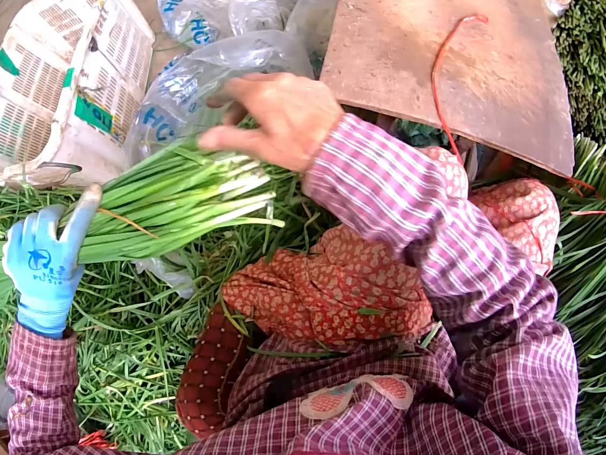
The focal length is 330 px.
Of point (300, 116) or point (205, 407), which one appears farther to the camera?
point (205, 407)

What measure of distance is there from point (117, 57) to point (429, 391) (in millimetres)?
972

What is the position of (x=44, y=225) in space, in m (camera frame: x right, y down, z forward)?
(-0.236, -0.001, 0.237)

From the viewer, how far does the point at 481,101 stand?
40.9cm

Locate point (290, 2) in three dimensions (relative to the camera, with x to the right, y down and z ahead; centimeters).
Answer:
(-0.5, -66.8, 82.6)

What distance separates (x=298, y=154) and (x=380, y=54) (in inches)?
11.99

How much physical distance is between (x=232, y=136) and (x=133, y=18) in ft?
2.754

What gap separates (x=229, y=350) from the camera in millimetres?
482

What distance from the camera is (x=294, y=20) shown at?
2.196ft

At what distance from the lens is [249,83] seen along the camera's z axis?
24.8 centimetres

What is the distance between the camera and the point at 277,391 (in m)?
0.380

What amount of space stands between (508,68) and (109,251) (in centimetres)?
61.1

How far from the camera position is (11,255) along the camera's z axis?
222 millimetres

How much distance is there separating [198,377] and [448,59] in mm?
607

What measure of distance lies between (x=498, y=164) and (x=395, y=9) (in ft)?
1.707

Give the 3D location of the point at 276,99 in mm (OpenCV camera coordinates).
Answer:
(-17, -96, 235)

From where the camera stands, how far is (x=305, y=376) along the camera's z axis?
38.4cm

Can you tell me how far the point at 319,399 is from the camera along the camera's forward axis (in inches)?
11.14

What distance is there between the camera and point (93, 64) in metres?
0.604
